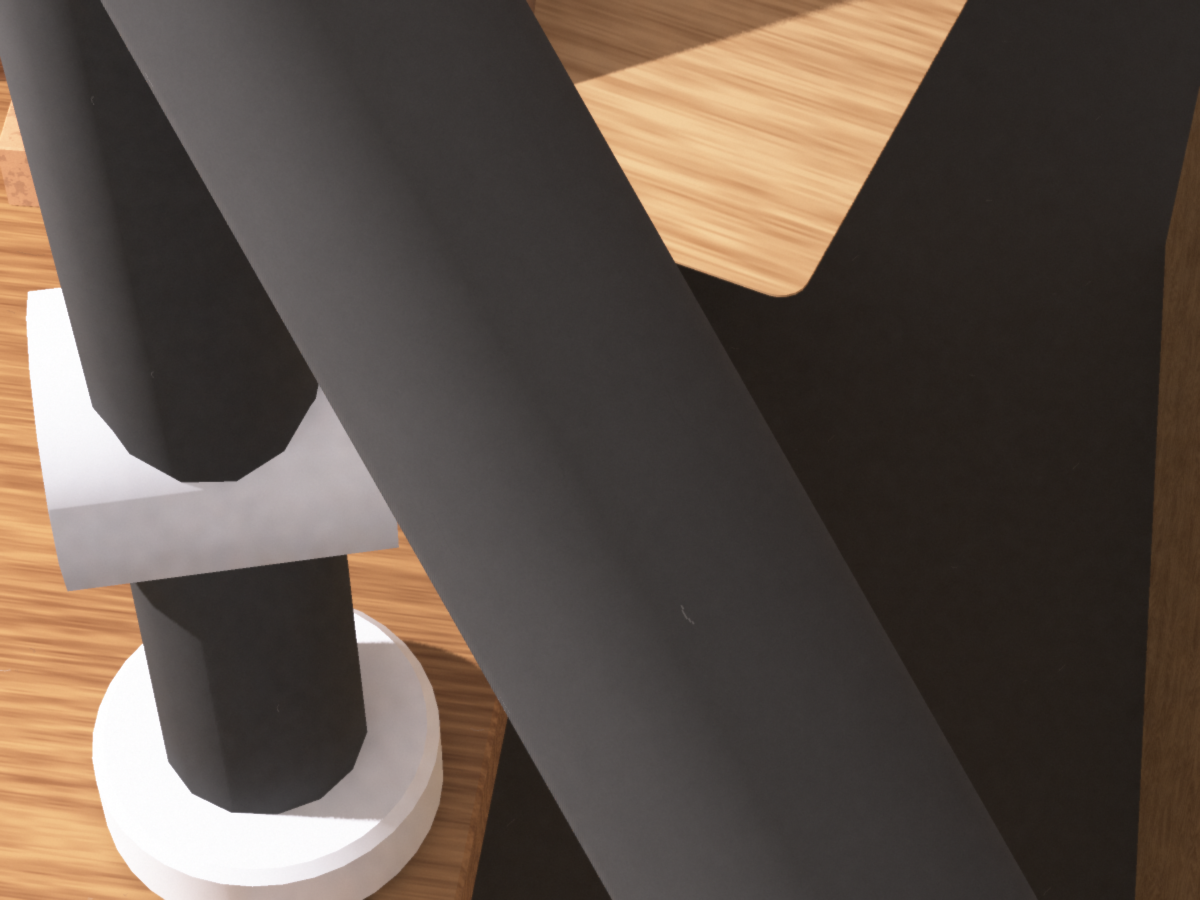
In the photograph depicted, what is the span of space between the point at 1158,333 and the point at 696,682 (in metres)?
1.737

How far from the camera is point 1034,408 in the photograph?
2171 mm

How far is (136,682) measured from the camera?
1027mm

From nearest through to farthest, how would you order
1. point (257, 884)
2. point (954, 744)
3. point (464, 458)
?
point (464, 458), point (257, 884), point (954, 744)

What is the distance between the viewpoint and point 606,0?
4.197 feet

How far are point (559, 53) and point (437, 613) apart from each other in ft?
0.936

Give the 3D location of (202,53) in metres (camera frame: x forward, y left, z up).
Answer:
(0.534, 0.070, 0.070)

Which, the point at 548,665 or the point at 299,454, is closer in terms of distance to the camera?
the point at 548,665

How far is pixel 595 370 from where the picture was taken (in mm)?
529

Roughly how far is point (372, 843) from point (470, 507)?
47.6 cm

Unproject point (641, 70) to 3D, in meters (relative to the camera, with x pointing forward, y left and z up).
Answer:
(1.254, -0.017, 0.157)

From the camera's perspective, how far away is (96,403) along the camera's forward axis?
83.3 cm

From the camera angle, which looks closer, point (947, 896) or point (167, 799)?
point (947, 896)

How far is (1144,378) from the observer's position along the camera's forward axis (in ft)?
7.179

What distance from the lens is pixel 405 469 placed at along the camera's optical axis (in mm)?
540

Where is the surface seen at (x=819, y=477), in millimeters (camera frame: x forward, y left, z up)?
(2133, -154, -19)

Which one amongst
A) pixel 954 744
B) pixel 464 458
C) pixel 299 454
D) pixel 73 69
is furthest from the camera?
pixel 954 744

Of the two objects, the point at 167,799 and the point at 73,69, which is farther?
the point at 167,799

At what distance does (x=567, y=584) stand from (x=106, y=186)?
0.222 metres

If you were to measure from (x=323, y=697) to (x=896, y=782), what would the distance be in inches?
17.66

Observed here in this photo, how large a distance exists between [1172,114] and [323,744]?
1514 mm

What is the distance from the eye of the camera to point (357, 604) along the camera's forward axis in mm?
1089

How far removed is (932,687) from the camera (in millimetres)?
2024
